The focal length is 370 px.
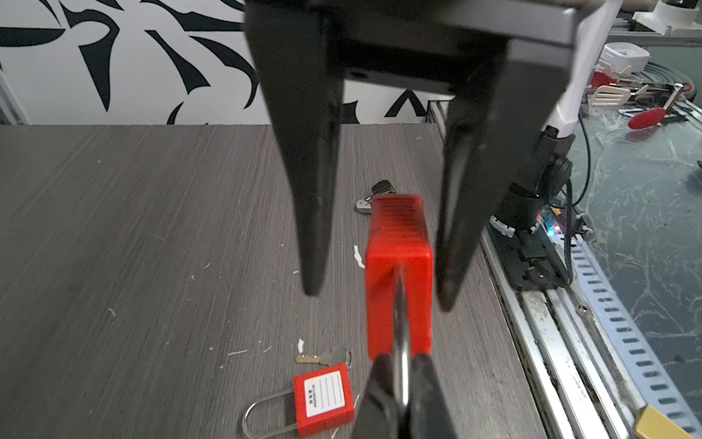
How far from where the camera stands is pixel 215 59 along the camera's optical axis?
0.639 m

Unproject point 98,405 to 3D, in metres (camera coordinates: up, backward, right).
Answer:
(-0.138, -0.355, -0.203)

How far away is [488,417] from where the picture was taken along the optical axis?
329 millimetres

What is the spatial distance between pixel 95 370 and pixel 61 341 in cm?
5.1

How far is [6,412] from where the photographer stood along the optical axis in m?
0.356

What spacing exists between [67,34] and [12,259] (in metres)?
0.353

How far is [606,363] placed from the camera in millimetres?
346

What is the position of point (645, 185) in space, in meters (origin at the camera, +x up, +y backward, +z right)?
(0.048, -0.511, 0.458)

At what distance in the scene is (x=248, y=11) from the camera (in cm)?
8.8

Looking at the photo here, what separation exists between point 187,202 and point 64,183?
174 millimetres

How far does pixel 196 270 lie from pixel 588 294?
441 millimetres

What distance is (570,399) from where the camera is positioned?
332mm

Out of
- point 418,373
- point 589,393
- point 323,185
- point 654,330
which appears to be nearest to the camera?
point 418,373

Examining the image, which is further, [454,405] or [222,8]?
[222,8]

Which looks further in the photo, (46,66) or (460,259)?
(46,66)

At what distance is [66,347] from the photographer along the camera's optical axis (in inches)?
15.39

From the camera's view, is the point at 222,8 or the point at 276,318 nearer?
the point at 276,318

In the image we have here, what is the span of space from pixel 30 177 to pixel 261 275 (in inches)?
14.71

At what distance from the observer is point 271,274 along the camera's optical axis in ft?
1.431

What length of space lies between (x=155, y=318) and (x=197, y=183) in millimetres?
199

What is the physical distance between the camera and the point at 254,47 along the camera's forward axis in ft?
0.305

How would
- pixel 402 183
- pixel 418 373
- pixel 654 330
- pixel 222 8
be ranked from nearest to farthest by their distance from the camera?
pixel 418 373 → pixel 654 330 → pixel 402 183 → pixel 222 8

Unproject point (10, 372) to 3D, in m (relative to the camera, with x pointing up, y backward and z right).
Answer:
(-0.117, -0.378, -0.287)
